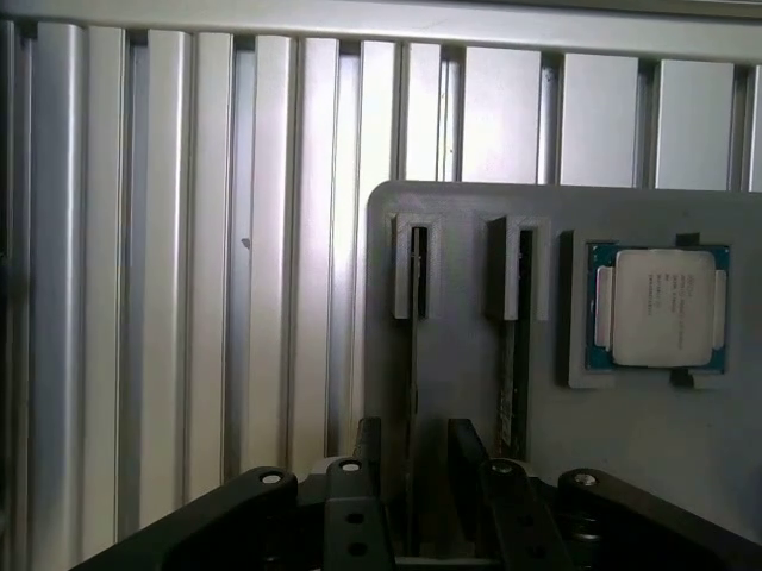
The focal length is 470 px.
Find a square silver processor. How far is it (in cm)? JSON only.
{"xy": [668, 303], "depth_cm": 16.7}
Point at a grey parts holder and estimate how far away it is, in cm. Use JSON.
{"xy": [488, 351], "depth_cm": 17.8}
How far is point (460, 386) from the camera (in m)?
0.178
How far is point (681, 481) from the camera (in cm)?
18.3
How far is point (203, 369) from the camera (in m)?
0.182
